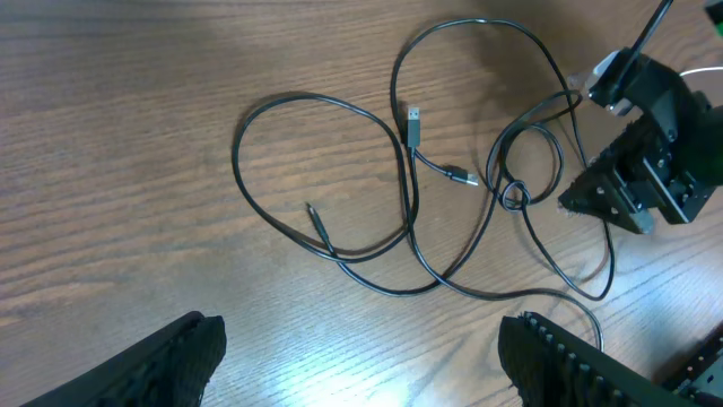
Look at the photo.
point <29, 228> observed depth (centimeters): 26.4
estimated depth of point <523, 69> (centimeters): 45.5
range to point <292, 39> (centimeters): 34.9
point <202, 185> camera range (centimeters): 30.9
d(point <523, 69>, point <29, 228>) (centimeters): 51.6
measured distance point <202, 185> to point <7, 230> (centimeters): 13.3
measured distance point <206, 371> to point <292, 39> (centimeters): 32.6
